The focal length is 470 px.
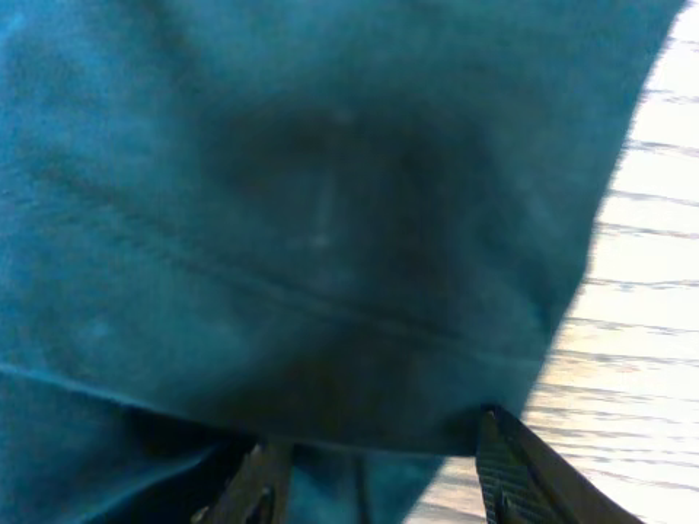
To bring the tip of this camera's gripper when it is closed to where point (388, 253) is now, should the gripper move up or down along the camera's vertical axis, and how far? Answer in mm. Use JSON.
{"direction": "up", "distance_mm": 36}

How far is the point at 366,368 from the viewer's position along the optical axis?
107 mm

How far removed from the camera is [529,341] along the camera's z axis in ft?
0.35

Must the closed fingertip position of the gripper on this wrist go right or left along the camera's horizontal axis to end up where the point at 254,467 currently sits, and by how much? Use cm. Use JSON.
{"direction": "left", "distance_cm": 2.1}

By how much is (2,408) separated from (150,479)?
36mm

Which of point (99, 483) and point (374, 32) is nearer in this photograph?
point (374, 32)

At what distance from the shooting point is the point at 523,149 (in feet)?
0.32

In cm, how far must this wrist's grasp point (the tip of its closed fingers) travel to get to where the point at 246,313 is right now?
3.9

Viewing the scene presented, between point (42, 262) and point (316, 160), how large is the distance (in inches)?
2.47

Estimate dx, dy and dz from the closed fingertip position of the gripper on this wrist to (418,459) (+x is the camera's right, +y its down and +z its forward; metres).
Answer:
(0.010, 0.013, 0.018)

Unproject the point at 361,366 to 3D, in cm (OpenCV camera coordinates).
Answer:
(0.3, 2.4, 10.7)

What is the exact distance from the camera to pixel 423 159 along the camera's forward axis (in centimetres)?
9.7

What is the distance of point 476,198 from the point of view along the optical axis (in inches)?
3.88

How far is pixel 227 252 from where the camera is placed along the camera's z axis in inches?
4.07

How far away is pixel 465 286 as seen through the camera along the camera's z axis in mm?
102

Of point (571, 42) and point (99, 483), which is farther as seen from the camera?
point (99, 483)

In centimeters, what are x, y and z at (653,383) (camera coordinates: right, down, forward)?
(7.4, 3.0, 10.9)

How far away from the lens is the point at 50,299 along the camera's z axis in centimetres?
10.6

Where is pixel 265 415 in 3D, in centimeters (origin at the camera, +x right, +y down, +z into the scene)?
(-1.9, 3.5, 11.0)

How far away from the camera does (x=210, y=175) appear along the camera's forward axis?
10.0 cm

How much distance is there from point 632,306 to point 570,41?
0.199 feet

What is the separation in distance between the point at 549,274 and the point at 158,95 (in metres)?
0.09

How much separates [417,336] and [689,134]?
0.243 ft

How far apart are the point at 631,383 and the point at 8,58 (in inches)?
5.98
